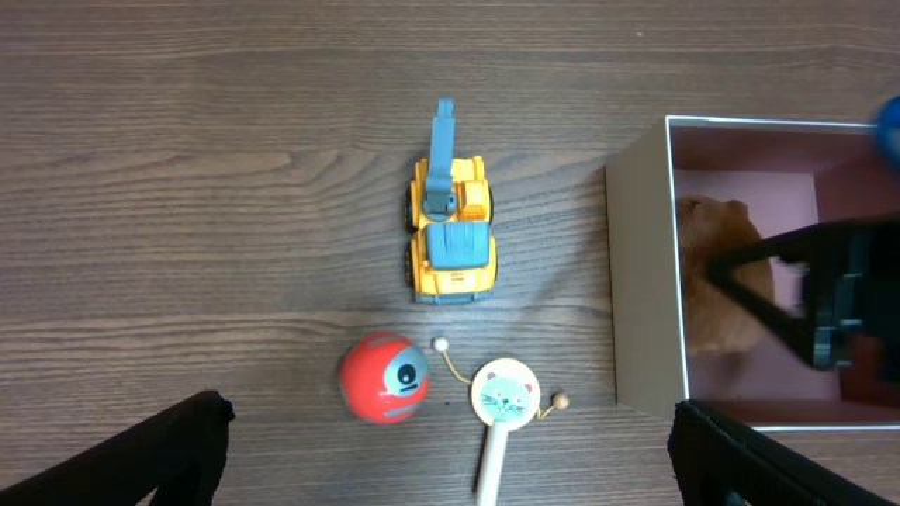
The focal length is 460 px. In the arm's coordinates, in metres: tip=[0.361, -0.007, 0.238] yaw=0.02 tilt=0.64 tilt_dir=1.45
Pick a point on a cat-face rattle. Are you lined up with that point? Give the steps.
Cat-face rattle: pixel (502, 401)
Spot straight below the gripper: (418, 362)
Offset right in the image ~ 0.061 m
Offset up in the image ~ -0.030 m
Image right, in the arm's axes = (cos(yaw), sin(yaw)) = (cos(0.02), sin(0.02)) = (1.000, 0.020)
Image up, in the arm's axes = (-sin(yaw), cos(yaw)) = (-0.020, 1.000)
Move = offset right * image right + offset up * image up = 0.061 * (1.000, 0.020) + (-0.030) * (-0.020, 1.000) = (0.062, -0.029) m
Goal = tip + move = (0.361, -0.007) + (0.062, -0.029) = (0.423, -0.036) m
Distance to move = sqrt(0.062**2 + (-0.029)**2) = 0.068 m
Lined up (within 0.02 m)? 0.068 >= 0.02, so no
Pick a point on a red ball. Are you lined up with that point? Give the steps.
Red ball: pixel (383, 380)
Spot straight below the gripper: (418, 362)
Offset right in the image ~ -0.022 m
Offset up in the image ~ -0.011 m
Image right, in the arm's axes = (cos(yaw), sin(yaw)) = (cos(0.02), sin(0.02)) = (1.000, 0.020)
Image up, in the arm's axes = (-sin(yaw), cos(yaw)) = (-0.020, 1.000)
Move = offset right * image right + offset up * image up = -0.022 * (1.000, 0.020) + (-0.011) * (-0.020, 1.000) = (-0.022, -0.011) m
Goal = tip + move = (0.361, -0.007) + (-0.022, -0.011) = (0.339, -0.018) m
Distance to move = sqrt((-0.022)**2 + (-0.011)**2) = 0.025 m
Lined up (within 0.02 m)? 0.025 >= 0.02, so no
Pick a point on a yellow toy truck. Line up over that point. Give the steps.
Yellow toy truck: pixel (450, 231)
Spot straight below the gripper: (418, 362)
Offset right in the image ~ 0.018 m
Offset up in the image ~ 0.081 m
Image right, in the arm's axes = (cos(yaw), sin(yaw)) = (cos(0.02), sin(0.02)) = (1.000, 0.020)
Image up, in the arm's axes = (-sin(yaw), cos(yaw)) = (-0.020, 1.000)
Move = offset right * image right + offset up * image up = 0.018 * (1.000, 0.020) + 0.081 * (-0.020, 1.000) = (0.016, 0.081) m
Goal = tip + move = (0.361, -0.007) + (0.016, 0.081) = (0.377, 0.074) m
Distance to move = sqrt(0.016**2 + 0.081**2) = 0.083 m
Already lined up (within 0.02 m)? 0.083 >= 0.02, so no
